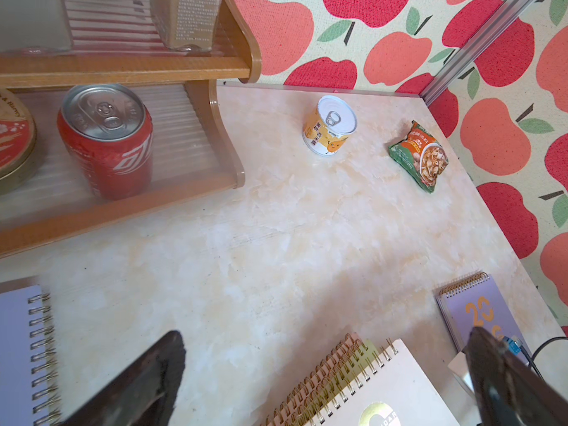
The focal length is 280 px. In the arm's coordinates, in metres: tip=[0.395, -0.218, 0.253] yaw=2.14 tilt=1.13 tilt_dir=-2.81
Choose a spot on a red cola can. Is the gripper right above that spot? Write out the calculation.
Red cola can: pixel (103, 116)
Going straight down, the gripper lands at: (211, 372)
Error right in the image: about -0.133 m
Error up in the image: about 0.154 m
Image right, in the arm's axes = (cos(yaw), sin(yaw)) = (cos(2.14), sin(2.14)) = (-0.539, 0.842)
Image up, in the arm's axes = (-sin(yaw), cos(yaw)) = (-0.842, -0.539)
Move = error right * image right + error up * image up = -0.133 * (-0.539, 0.842) + 0.154 * (-0.842, -0.539) = (-0.058, -0.195) m
Goal = tip + move = (0.395, -0.218) + (-0.058, -0.195) = (0.337, -0.413) m
Length of the move = sqrt((-0.058)^2 + (-0.195)^2) = 0.203 m
Lined up (within 0.02 m)? 0.203 >= 0.02, so no
